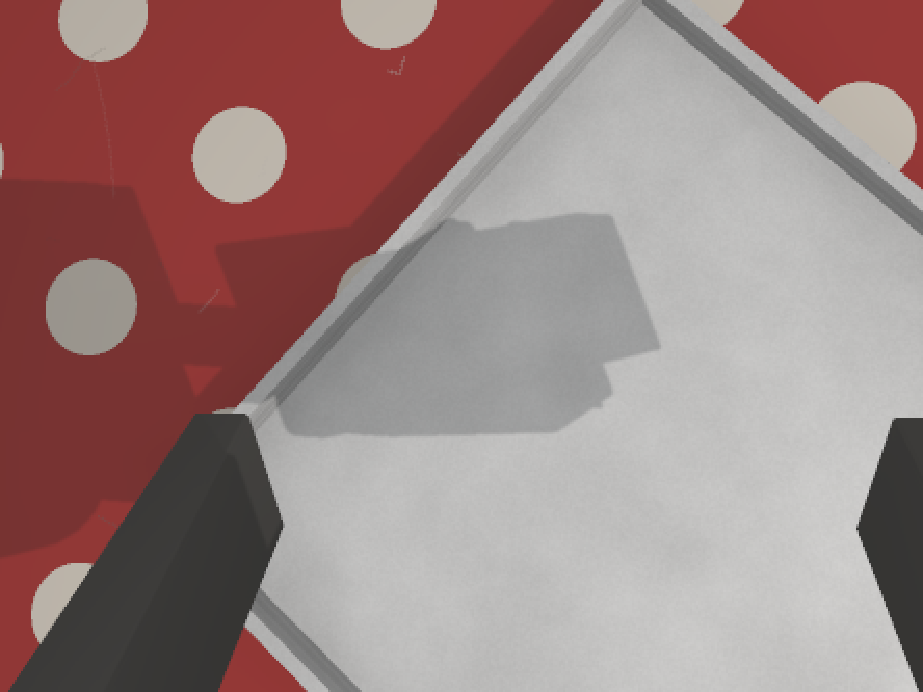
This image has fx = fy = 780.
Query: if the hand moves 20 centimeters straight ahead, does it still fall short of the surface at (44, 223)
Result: no
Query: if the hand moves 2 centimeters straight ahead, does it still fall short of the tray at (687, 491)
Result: yes
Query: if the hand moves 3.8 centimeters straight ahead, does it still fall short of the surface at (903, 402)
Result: yes
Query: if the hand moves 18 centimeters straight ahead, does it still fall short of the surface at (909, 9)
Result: no
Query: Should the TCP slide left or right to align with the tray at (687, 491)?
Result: The tray at (687, 491)? right.
